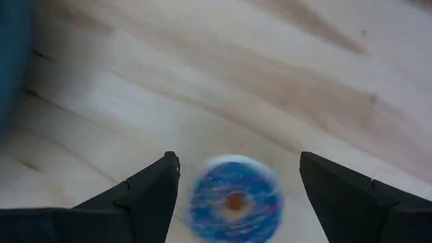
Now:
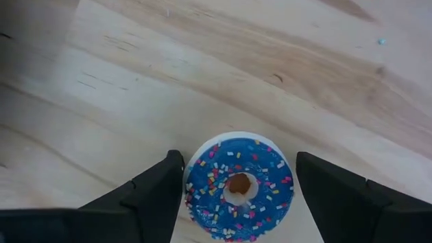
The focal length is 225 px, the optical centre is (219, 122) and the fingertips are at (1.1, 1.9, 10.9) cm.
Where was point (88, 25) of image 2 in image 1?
[119, 52]
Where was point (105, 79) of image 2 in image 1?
[129, 97]
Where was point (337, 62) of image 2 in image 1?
[334, 90]
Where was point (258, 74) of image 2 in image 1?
[263, 98]
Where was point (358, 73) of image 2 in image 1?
[353, 99]
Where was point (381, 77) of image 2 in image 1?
[373, 105]
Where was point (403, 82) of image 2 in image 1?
[393, 110]
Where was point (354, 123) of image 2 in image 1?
[351, 144]
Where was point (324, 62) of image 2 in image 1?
[322, 89]
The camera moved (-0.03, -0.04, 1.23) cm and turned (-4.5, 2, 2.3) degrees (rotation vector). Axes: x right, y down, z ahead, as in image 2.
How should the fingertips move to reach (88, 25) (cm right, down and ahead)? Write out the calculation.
Match in image 1: (119, 52)
Lens distortion: small
Without the rotation = (119, 52) rotated by (4.5, -2, -2.3) degrees = (103, 35)
Parallax in x = 103 - 88 = 15 px
Pixels from centre = 103 - 219 = -116 px
Depth = (focal length * move right - pixels from centre * move ahead) / parallax = (225 * (-0.03) - (-116) * 1.23) / 15 = (-6.75 - (-142.68)) / 15 = 135.93 / 15 = 9.1 cm
Right of the camera = (x - centre x) * depth / focal length = (88 - 219) * 9.1 / 225 = -5.3 cm
Down from the camera = (y - centre y) * depth / focal length = (25 - 122) * 9.1 / 225 = -3.9 cm
From the fingertips = (right, down, depth) - fingertips = (-5.3, -3.9, 9.1) - (1.1, 1.9, 10.9) = (-6.4, -5.8, -1.8) cm
Between the fingers? no
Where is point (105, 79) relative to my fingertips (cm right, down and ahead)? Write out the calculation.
Match in image 1: (129, 97)
Lens distortion: small
Without the rotation = (129, 97) rotated by (4.5, -2, -2.3) degrees = (117, 82)
Parallax in x = 117 - 105 = 12 px
Pixels from centre = 117 - 219 = -102 px
Depth = (focal length * move right - pixels from centre * move ahead) / parallax = (225 * (-0.03) - (-102) * 1.23) / 12 = (-6.75 - (-125.46)) / 12 = 118.71 / 12 = 9.9 cm
Right of the camera = (x - centre x) * depth / focal length = (105 - 219) * 9.9 / 225 = -5.0 cm
Down from the camera = (y - centre y) * depth / focal length = (79 - 122) * 9.9 / 225 = -1.9 cm
From the fingertips = (right, down, depth) - fingertips = (-5.0, -1.9, 9.9) - (1.1, 1.9, 10.9) = (-6.1, -3.8, -1.0) cm
Between the fingers? no
